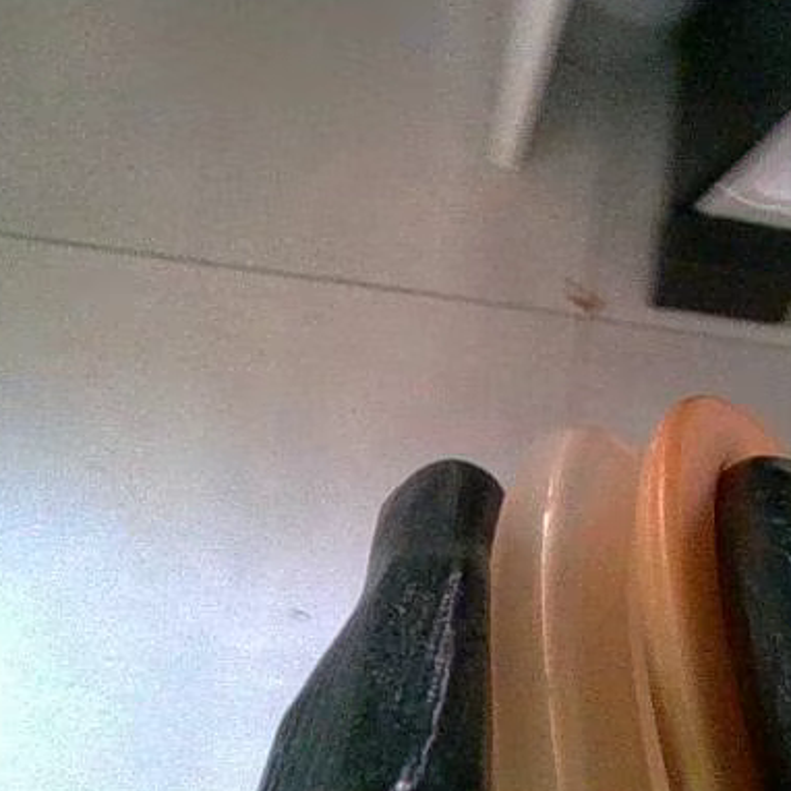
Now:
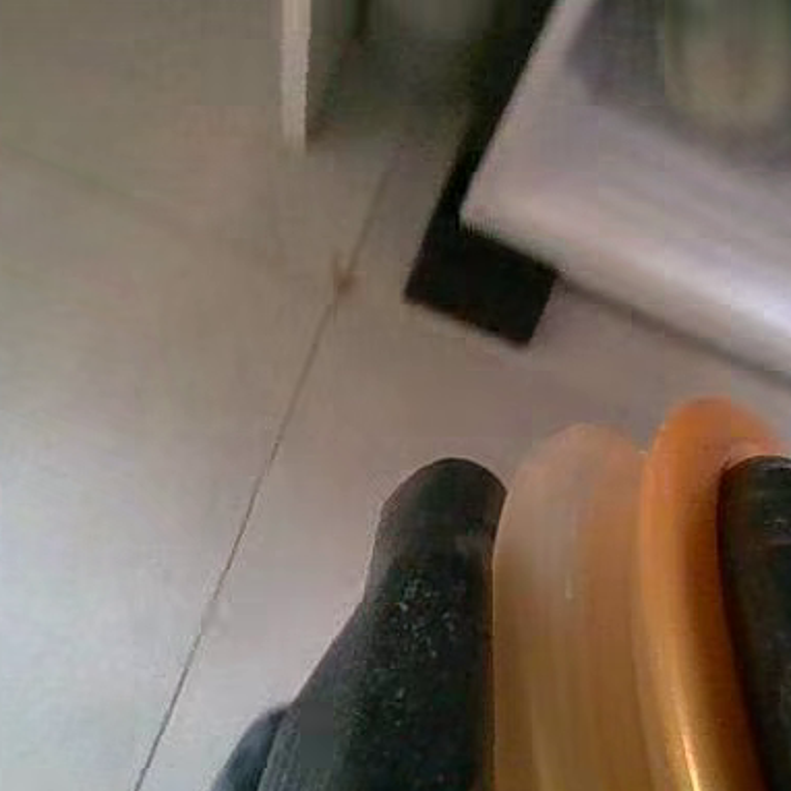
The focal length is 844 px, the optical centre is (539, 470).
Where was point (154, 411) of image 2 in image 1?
hidden
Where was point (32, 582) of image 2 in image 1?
hidden
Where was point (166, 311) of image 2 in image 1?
[428, 385]
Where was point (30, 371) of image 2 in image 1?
[325, 477]
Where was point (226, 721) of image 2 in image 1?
hidden
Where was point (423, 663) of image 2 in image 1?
on the gripper
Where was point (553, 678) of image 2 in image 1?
moved
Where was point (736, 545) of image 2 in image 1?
on the gripper
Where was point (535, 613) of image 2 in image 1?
moved
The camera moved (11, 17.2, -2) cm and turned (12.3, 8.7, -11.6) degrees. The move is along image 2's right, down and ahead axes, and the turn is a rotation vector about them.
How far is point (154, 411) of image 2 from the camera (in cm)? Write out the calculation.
Same point in image 1: hidden, so can't triangulate
Depth ≈ 64.8 cm
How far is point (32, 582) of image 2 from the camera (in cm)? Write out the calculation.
Same point in image 1: hidden, so can't triangulate
Depth ≈ 61.1 cm
